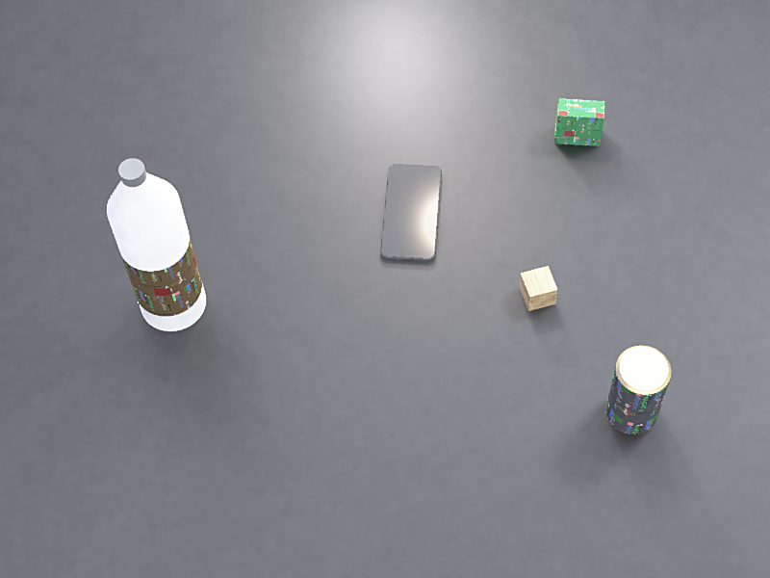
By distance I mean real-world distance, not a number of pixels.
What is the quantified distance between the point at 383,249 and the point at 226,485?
390 mm

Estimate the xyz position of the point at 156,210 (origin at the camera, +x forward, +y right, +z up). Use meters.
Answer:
(1.683, -0.270, 0.093)

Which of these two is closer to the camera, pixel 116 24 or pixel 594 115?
pixel 594 115

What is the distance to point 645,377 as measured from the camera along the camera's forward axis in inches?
67.11

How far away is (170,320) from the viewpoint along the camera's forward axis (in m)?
1.869

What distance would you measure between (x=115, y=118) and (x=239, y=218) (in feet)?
0.850

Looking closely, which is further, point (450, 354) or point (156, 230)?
point (450, 354)

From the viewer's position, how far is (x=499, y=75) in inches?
82.48

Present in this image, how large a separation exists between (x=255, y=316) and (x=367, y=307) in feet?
0.490

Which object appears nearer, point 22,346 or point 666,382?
point 666,382

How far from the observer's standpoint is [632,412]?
1.744 meters

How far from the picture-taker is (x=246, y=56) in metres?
2.126

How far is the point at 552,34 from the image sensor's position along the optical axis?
213.2cm

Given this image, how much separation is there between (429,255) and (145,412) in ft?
1.418

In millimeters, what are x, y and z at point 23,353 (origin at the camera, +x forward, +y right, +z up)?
(1884, -477, -85)

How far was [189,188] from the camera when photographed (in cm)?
200.9

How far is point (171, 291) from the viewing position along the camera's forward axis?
1.809m
